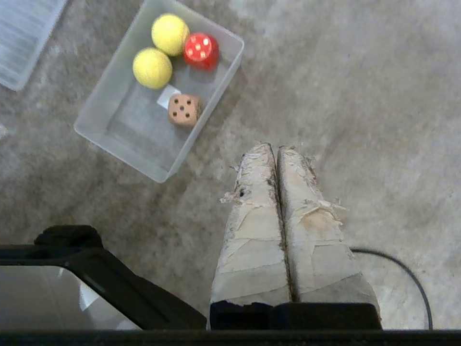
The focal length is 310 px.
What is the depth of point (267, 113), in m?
0.566
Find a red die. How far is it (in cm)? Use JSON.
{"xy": [200, 50], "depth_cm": 51.7}
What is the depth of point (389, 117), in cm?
55.7
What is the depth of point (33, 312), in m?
0.335
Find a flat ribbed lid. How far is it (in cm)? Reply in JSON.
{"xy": [0, 35], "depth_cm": 59.0}
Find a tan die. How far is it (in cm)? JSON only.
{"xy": [184, 109], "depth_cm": 52.1}
